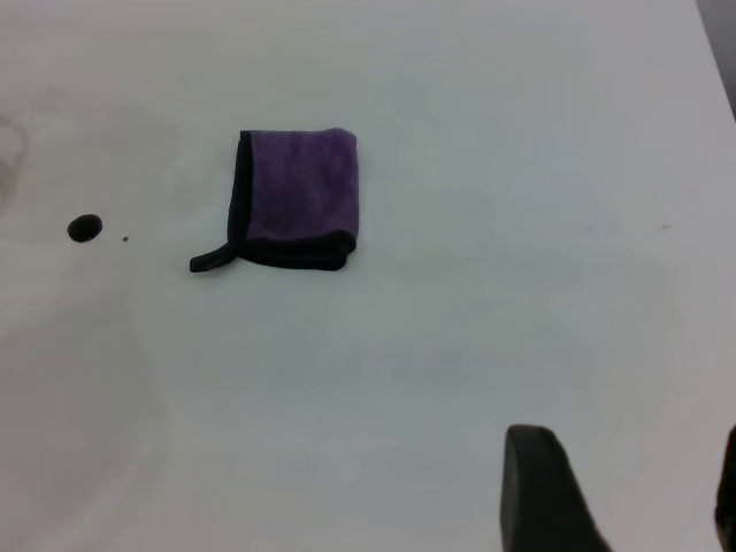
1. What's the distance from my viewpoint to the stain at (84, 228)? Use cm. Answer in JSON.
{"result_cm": 57.3}
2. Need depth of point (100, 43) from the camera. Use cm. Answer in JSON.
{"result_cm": 68.4}
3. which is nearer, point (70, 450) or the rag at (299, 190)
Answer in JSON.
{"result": "point (70, 450)"}
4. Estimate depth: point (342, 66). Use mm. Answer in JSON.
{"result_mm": 666}
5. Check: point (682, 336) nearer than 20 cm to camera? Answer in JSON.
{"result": false}
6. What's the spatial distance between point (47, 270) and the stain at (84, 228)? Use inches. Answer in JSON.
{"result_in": 1.8}
